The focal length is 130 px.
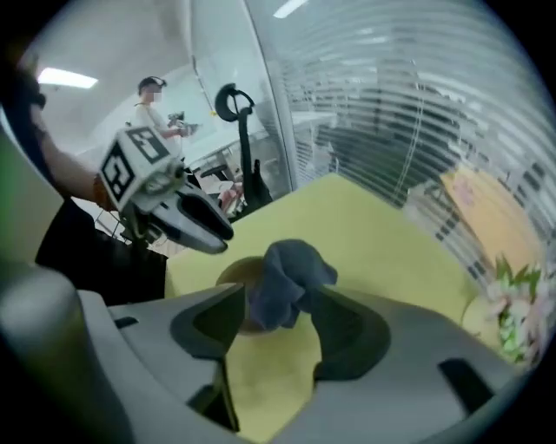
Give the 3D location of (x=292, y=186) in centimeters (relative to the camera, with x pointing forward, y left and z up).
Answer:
(80.6, -8.9, 21.4)

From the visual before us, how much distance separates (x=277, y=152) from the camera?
28.42 inches

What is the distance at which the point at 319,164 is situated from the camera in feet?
1.666

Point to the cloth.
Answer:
(282, 272)

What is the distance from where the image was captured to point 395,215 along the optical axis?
25.1 cm

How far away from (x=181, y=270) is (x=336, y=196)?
465 millimetres

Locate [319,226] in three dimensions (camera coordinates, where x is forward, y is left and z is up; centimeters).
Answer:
(28.9, -9.3, -1.6)

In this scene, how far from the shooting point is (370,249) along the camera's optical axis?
224mm

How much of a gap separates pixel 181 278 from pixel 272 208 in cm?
30.8

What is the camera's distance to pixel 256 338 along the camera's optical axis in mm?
174

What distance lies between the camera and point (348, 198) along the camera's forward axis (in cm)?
32.2

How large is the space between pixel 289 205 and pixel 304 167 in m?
0.380

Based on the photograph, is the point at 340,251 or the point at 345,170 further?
the point at 345,170

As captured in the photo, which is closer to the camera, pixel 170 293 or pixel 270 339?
pixel 270 339

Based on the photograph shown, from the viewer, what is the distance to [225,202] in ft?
2.655

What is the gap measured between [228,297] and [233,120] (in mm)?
635

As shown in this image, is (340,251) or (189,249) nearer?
(340,251)

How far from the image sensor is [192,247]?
0.145 metres
